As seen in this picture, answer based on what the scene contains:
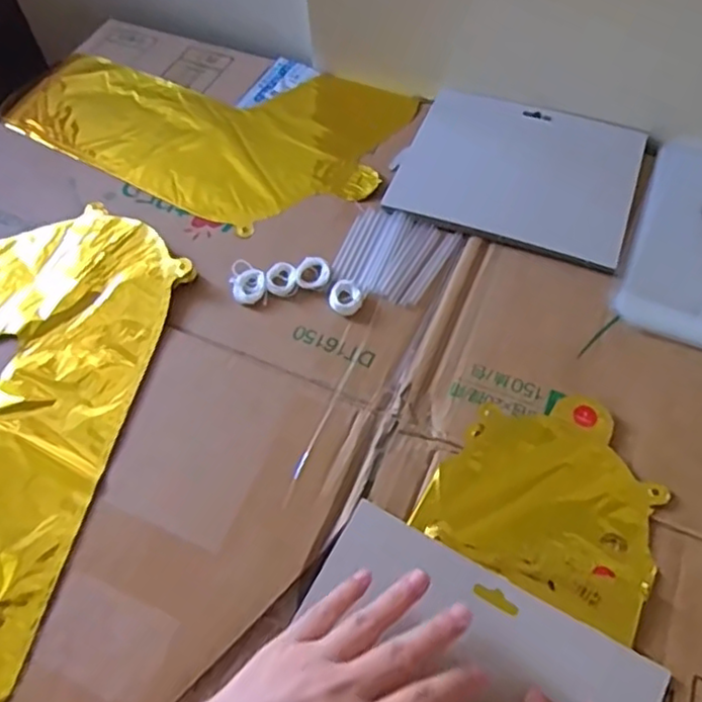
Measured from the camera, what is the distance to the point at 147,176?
1.986ft

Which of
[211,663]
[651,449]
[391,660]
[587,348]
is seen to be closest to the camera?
[391,660]

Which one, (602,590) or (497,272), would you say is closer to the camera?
(602,590)

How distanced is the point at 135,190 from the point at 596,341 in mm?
407

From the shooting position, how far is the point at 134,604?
0.423 metres

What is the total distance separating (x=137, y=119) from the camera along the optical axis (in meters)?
0.652

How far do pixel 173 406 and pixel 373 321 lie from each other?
15.8 centimetres

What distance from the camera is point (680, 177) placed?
23.28 inches

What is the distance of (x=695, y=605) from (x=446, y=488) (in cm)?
15.5

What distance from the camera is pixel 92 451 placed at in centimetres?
47.8

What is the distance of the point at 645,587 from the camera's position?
0.411 m

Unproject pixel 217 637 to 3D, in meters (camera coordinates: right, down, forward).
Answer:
(-0.077, 0.165, 0.410)

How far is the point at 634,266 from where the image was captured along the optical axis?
53.0cm

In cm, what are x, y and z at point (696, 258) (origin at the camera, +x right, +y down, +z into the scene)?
(27.1, -7.4, 53.5)

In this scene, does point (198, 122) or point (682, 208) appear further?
point (198, 122)

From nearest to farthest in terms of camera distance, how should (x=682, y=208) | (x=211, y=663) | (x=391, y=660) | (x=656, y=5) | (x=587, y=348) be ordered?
(x=391, y=660), (x=211, y=663), (x=587, y=348), (x=682, y=208), (x=656, y=5)

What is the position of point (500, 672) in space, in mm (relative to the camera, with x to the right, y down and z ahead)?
(82, 176, 393)

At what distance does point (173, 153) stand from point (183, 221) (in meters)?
0.088

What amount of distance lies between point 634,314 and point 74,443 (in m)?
0.416

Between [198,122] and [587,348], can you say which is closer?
[587,348]

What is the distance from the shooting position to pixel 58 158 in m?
0.622

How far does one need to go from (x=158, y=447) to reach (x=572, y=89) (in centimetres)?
51.5

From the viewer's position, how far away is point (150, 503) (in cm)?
45.2
